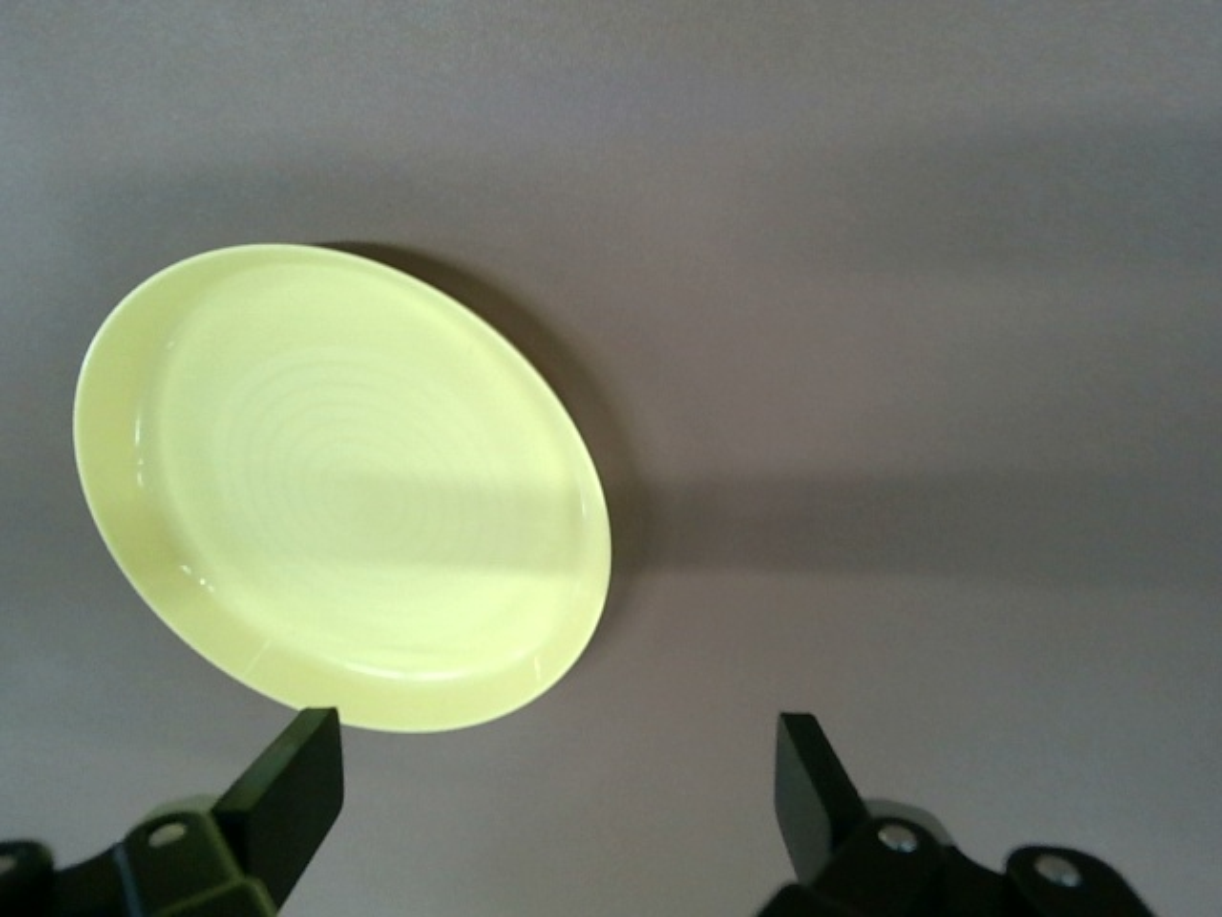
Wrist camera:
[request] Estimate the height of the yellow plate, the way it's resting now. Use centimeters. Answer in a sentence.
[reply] The yellow plate rises 1.7 cm from the work surface.
